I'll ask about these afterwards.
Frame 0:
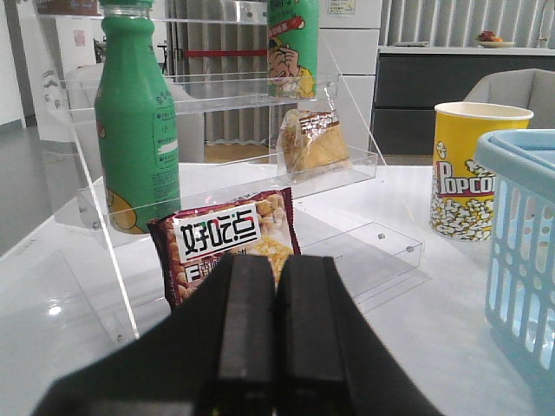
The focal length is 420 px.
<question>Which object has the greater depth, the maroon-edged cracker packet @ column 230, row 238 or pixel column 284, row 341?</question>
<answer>the maroon-edged cracker packet @ column 230, row 238</answer>
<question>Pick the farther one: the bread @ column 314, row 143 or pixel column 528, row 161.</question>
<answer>the bread @ column 314, row 143</answer>
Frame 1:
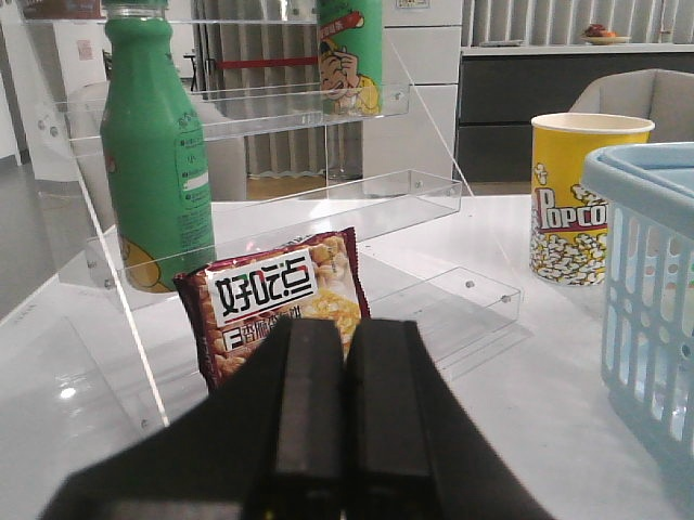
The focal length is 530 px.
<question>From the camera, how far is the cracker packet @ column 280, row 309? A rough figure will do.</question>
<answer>roughly 372 millimeters</answer>
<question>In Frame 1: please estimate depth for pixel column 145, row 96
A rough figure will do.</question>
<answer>roughly 339 millimeters</answer>
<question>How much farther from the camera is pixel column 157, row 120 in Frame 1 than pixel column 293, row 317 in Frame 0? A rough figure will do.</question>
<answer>255 millimeters</answer>
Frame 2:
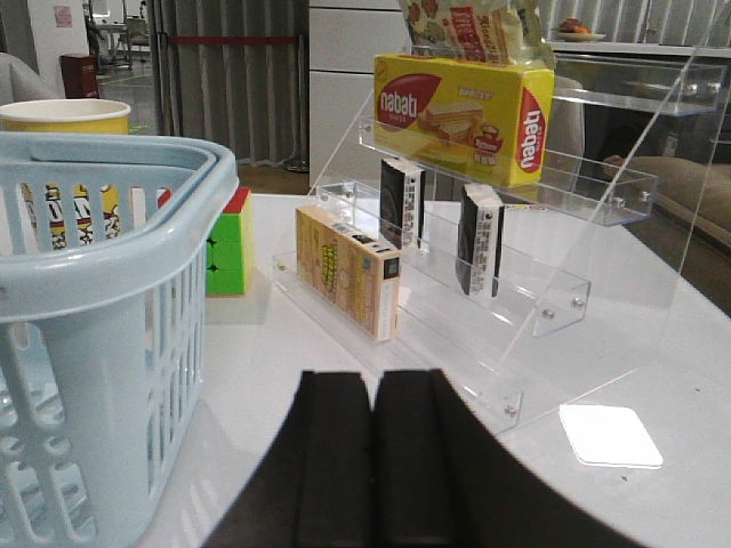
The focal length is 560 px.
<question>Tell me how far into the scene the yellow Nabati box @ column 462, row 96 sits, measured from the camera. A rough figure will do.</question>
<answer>roughly 474 millimeters</answer>
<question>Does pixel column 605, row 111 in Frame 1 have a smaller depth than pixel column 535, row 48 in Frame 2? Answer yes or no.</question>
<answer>no</answer>
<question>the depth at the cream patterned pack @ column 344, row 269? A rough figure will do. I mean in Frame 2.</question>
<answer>roughly 517 millimeters</answer>
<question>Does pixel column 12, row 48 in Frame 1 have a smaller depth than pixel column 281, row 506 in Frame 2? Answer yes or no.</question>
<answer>no</answer>
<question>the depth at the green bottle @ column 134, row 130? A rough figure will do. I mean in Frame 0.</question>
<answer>roughly 349 millimeters</answer>
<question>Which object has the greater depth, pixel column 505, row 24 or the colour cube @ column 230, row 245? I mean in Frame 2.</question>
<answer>the colour cube @ column 230, row 245</answer>
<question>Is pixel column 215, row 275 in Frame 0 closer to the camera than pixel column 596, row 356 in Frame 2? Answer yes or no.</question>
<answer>yes</answer>
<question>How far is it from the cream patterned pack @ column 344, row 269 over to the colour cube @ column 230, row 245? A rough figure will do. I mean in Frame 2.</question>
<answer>roughly 121 millimeters</answer>
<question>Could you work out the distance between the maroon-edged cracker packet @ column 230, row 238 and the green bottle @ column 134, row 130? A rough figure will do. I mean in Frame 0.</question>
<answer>roughly 121 millimeters</answer>
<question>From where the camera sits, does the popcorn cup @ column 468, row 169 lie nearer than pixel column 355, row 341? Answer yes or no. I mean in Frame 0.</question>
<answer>no</answer>
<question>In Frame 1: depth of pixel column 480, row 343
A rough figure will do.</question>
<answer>roughly 494 millimeters</answer>
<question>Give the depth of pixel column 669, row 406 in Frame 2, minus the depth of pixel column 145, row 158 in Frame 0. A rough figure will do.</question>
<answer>78 millimeters</answer>
